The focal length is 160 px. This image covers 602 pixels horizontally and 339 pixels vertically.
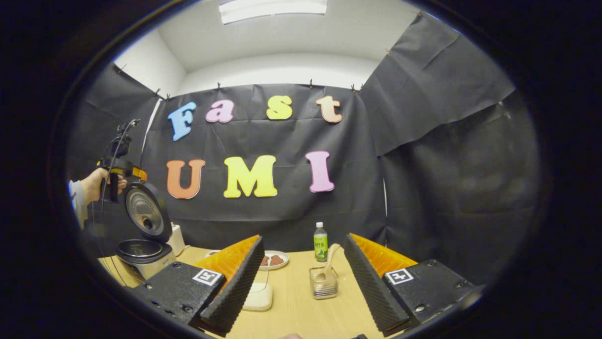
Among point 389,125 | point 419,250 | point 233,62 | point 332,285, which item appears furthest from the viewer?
point 233,62

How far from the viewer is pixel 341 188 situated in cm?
103.2

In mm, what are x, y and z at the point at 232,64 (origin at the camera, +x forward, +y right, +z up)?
(1371, -826, 1454)

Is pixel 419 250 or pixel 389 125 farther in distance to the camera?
pixel 389 125

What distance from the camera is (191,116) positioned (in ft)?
3.124

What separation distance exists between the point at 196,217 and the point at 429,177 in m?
1.401

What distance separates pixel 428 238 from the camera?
581mm

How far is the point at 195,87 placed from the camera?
3.810 feet

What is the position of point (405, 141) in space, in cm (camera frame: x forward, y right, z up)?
(79.5, 62.9, 20.0)

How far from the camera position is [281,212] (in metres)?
0.964

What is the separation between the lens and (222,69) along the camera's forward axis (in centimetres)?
130.5

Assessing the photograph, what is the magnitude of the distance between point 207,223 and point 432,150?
54.90 inches

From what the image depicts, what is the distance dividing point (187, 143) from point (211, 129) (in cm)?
21.6

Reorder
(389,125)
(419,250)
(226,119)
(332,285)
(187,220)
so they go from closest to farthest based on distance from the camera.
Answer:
(332,285), (419,250), (187,220), (389,125), (226,119)

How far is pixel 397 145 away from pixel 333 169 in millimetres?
475

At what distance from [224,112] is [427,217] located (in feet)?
5.183

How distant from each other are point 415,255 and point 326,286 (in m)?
0.750

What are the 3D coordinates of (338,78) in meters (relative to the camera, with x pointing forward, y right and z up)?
(1.450, 0.410, 1.137)

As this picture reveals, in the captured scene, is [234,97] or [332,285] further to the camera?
[234,97]

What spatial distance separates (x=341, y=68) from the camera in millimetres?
1557

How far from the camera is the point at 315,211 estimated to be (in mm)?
981

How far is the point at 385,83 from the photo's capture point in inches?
35.03
